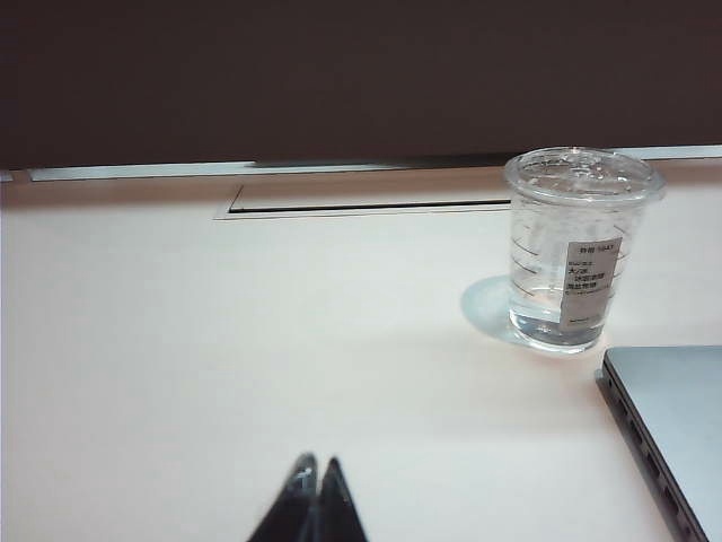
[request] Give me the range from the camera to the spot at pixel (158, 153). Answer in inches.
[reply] It's 27.0 inches away.
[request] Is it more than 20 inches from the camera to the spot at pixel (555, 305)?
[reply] No.
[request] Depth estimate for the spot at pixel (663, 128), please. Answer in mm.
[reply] 693 millimetres from the camera.
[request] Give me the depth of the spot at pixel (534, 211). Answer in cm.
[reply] 33.9 centimetres from the camera.
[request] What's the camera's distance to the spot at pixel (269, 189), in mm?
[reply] About 674 millimetres.
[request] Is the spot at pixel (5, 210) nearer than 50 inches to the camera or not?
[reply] Yes.
